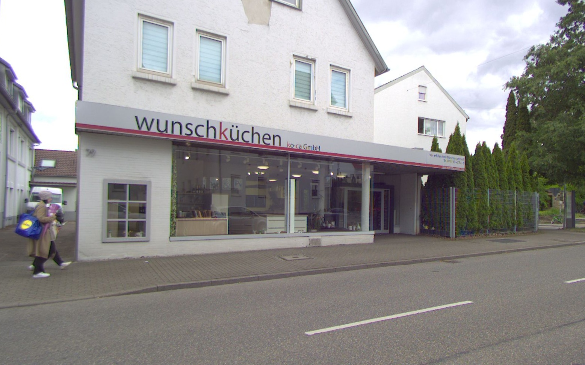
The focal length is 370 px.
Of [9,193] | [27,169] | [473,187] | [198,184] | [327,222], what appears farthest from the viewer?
[27,169]

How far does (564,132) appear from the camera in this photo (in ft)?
65.7

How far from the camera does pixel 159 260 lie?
29.2 ft

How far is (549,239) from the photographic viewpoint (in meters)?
14.3

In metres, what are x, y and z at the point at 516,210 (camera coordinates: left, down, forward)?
(-11.45, 1.38, 18.18)

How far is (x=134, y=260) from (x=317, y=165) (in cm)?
904

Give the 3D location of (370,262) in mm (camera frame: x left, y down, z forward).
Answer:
(-2031, 1996, 9407)

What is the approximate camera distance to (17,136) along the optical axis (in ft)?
88.2

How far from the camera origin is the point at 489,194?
1698cm

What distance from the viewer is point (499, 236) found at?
15.2 m

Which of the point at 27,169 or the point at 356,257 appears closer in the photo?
the point at 356,257

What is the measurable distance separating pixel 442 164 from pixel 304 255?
792cm

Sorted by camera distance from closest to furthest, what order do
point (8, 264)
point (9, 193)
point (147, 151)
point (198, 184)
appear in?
point (8, 264), point (147, 151), point (198, 184), point (9, 193)

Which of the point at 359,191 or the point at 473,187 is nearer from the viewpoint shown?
the point at 359,191

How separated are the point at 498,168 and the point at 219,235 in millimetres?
14285

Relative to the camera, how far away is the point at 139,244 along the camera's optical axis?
962 centimetres

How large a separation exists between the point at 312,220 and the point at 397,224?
219 inches

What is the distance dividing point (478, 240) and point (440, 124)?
21282 millimetres

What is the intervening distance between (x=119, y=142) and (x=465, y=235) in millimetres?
13107

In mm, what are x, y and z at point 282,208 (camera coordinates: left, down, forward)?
(310, 834, 12134)

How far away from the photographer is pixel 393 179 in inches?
731

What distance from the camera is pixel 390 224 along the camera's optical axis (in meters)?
17.9

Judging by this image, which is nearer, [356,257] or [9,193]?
[356,257]
